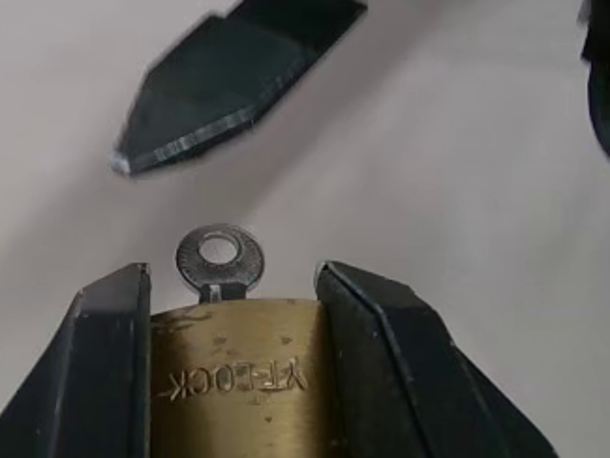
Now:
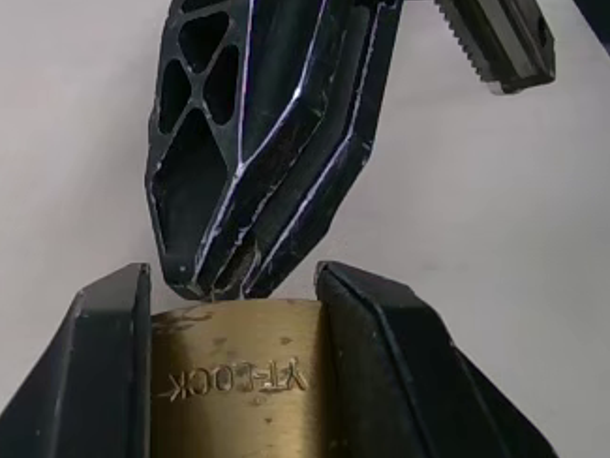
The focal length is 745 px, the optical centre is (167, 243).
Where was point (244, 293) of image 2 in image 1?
on the gripper
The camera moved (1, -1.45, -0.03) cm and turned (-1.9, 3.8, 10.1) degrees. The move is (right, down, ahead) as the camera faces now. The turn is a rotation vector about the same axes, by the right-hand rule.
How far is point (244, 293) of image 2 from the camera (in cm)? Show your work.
Match in image 1: it moves with the camera, so can't triangulate
Depth by eye ≈ 10.7 cm
